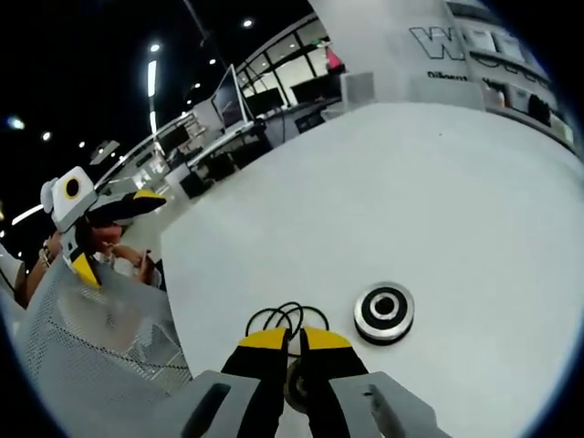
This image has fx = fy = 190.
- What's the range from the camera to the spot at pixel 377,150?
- 0.332 m
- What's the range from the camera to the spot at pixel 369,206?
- 0.217 m
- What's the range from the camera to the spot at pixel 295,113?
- 1.826 m
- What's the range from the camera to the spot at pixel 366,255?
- 0.167 m
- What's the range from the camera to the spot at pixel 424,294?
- 0.117 m
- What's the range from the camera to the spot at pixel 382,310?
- 0.107 m
